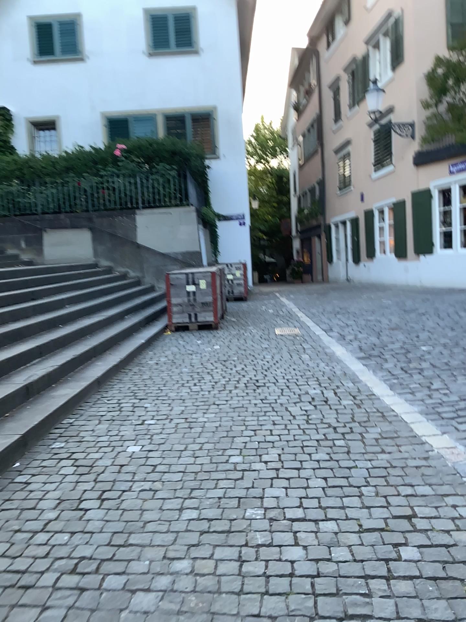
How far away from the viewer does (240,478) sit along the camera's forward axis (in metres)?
2.90

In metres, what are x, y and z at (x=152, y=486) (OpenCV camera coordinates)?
(-0.44, 1.00, 2.84)

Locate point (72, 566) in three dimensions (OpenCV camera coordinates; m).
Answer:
(-0.66, 1.09, 2.15)

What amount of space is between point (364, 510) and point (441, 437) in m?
1.13

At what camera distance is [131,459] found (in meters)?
3.23

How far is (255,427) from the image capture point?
374 cm

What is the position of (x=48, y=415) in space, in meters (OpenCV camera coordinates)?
(-1.40, 0.85, 3.93)

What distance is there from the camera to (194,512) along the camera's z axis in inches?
99.6

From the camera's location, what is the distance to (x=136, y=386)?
4910 millimetres

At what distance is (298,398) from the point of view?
4.41 meters

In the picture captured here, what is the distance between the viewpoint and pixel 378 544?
7.20ft

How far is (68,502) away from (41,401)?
5.19 feet

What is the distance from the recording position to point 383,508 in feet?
8.20

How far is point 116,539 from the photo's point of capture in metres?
2.33

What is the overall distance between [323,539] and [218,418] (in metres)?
1.82

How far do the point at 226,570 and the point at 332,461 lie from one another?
1.19 metres
